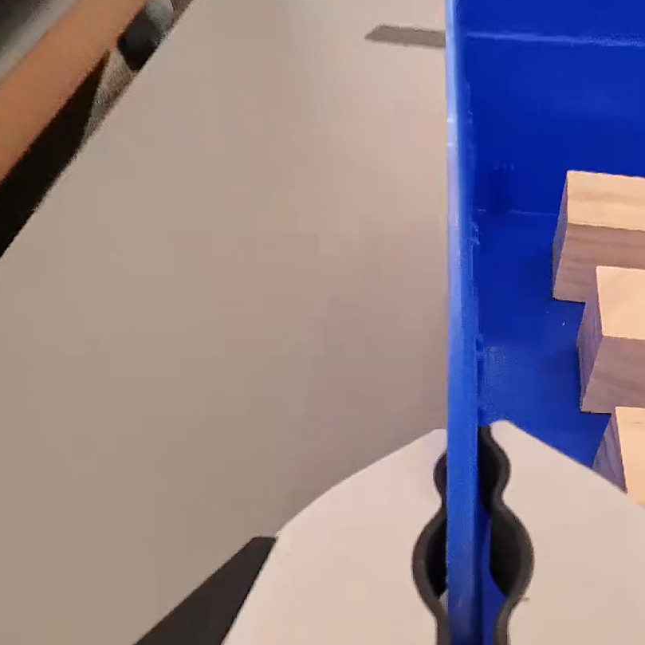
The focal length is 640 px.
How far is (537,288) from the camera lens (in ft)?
0.931

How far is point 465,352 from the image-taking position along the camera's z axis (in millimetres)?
130

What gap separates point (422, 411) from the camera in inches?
9.92

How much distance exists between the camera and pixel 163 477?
0.809 feet

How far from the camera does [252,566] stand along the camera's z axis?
8.9 cm

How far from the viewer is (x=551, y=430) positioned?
0.227m

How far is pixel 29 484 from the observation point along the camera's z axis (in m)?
0.253

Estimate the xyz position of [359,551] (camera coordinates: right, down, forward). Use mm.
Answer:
(5, 33, 88)

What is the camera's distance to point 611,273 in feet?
0.753

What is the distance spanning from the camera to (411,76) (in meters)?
0.441
